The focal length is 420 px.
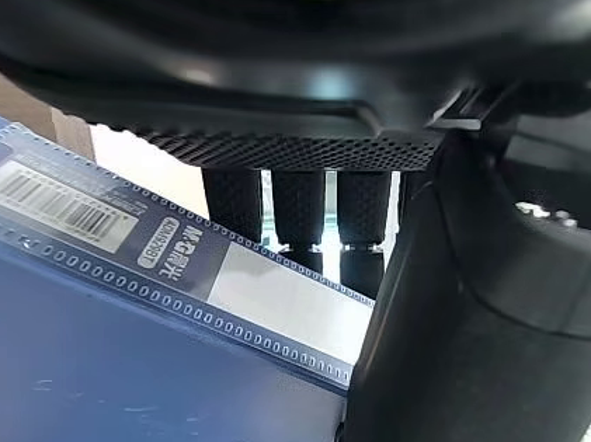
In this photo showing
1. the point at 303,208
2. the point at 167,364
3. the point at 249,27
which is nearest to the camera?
the point at 249,27

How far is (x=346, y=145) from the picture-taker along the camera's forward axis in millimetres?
88

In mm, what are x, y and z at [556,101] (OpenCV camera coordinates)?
(34, -16, 54)

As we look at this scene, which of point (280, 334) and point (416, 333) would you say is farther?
point (280, 334)

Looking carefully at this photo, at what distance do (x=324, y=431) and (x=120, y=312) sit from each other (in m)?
0.051

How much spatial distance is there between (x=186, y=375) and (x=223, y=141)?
1.98 inches

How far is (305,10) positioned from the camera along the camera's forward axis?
0.166ft

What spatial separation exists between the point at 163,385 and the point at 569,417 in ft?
0.261

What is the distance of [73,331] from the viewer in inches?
3.71

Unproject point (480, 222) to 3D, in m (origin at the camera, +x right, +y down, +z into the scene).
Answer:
(0.024, 0.000, 0.054)

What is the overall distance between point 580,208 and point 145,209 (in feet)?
0.295

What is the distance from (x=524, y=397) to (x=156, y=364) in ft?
0.238

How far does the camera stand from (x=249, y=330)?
0.092m

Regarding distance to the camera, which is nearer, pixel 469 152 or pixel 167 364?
pixel 469 152

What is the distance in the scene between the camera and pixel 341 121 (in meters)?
0.063

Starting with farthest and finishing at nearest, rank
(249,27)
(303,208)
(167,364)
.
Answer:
(303,208) > (167,364) > (249,27)

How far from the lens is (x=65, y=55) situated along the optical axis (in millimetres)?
58

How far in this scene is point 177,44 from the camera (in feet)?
0.180

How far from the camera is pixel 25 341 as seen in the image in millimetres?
98

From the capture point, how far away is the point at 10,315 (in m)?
0.095

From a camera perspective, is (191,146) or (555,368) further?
(191,146)

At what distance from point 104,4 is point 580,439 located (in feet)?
0.284

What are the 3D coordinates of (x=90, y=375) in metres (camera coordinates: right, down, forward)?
(-0.046, 0.035, 0.100)
